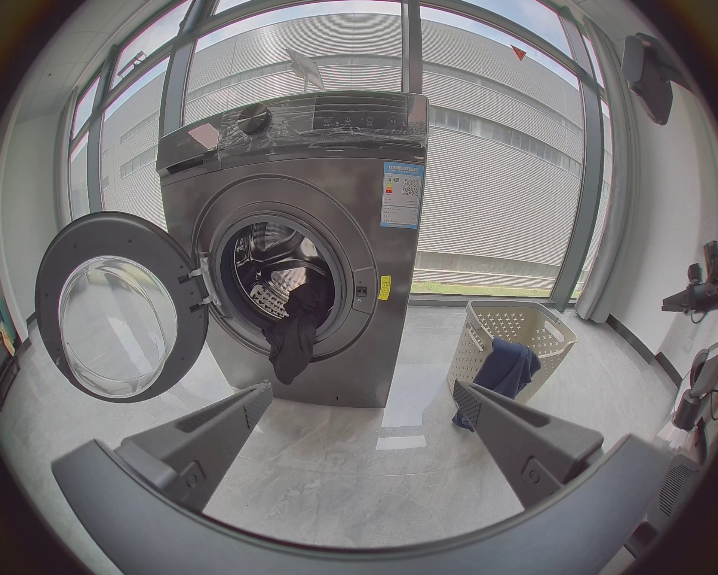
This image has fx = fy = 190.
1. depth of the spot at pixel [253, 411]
3 inches
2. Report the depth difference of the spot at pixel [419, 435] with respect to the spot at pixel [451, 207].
-21 inches
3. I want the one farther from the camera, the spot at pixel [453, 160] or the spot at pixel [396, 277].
the spot at pixel [453, 160]
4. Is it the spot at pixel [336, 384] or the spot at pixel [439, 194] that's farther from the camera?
the spot at pixel [439, 194]
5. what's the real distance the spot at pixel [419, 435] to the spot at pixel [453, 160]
52 inches
